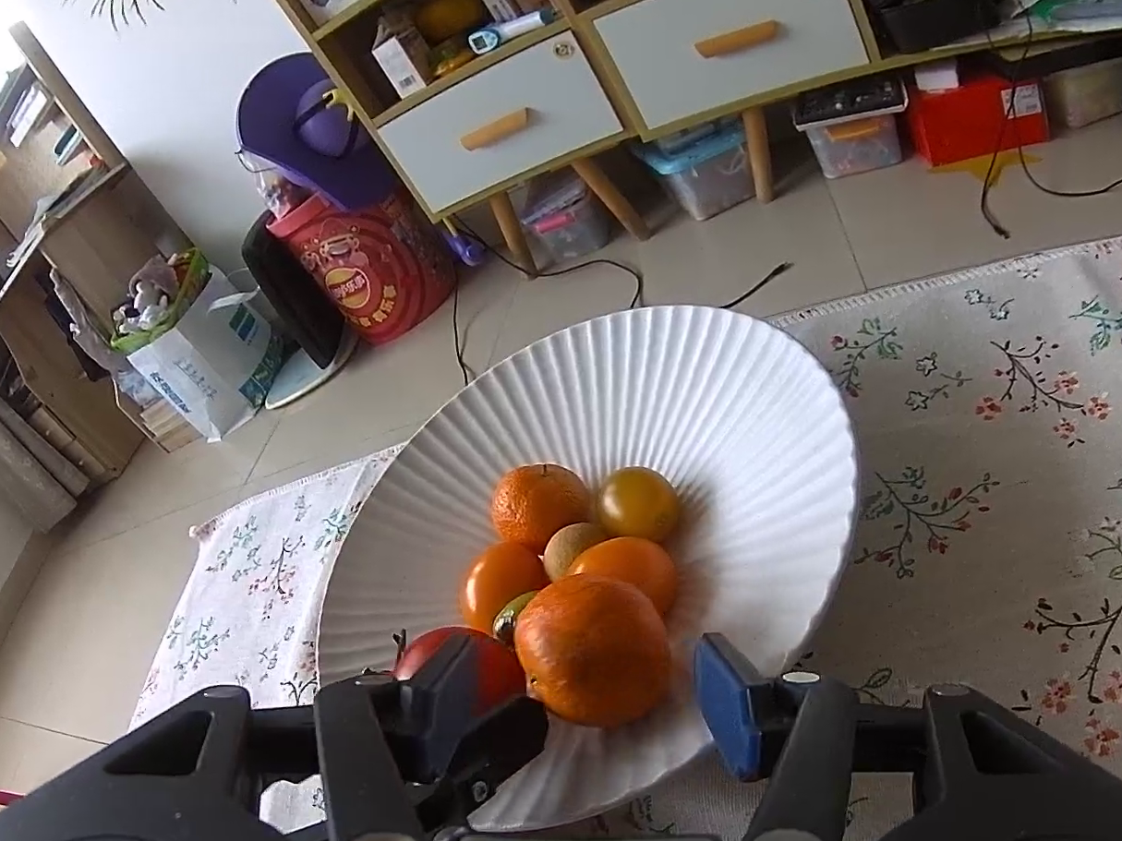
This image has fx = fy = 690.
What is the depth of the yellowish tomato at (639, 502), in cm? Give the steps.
Physical span ≈ 2.9 cm
Endpoints: (599, 496), (681, 509)
Span in pixels = √((681 − 599)² + (509 − 496)²) = 83 px
Distance = focal length × physical span ÷ span in pixels = 690 × 2.9 ÷ 83 = 24.1 cm
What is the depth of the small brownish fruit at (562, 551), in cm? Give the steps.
Physical span ≈ 2.3 cm
Endpoints: (545, 568), (594, 523)
Span in pixels = √((594 − 545)² + (568 − 523)²) = 67 px
Distance = focal length × physical span ÷ span in pixels = 690 × 2.3 ÷ 67 = 23.7 cm
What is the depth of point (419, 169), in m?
1.021
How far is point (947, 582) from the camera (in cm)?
19.4
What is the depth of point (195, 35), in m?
1.017
